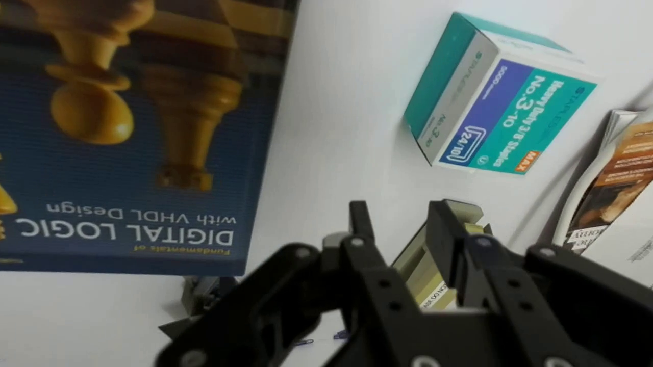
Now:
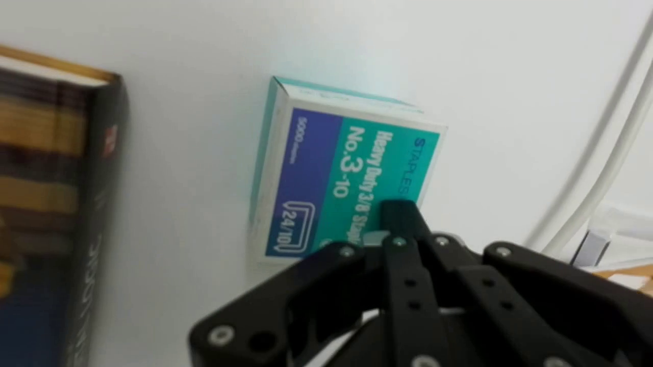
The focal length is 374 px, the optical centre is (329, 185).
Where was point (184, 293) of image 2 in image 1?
[338, 119]
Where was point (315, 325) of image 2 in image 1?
on the gripper
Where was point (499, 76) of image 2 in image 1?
out of view
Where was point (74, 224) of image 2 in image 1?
[287, 42]
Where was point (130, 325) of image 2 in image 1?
[293, 145]
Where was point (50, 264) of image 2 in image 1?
[268, 78]
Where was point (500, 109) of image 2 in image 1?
out of view
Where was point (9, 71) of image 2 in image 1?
out of view
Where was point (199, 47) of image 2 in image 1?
out of view
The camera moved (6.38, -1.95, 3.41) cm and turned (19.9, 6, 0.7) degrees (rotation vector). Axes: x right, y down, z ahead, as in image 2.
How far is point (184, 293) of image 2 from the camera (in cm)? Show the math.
Same point in image 1: (338, 119)
Lens distortion: small
Corrected for the turn = (338, 119) rotated by (-19.9, -6, -0.7) degrees = (298, 250)
Disparity in x = 298 - 184 = 114 px
Pixels from centre = 298 - 329 = -31 px
Depth = (focal length * move right - pixels from centre * move ahead) / disparity = (374 * 6.38 - (-31) * 3.41) / 114 = (2386.12 - (-105.71)) / 114 = 2491.83 / 114 = 21.9 cm
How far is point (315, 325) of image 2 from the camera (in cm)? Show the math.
Same point in image 1: it moves with the camera, so can't triangulate
Depth: about 11.3 cm
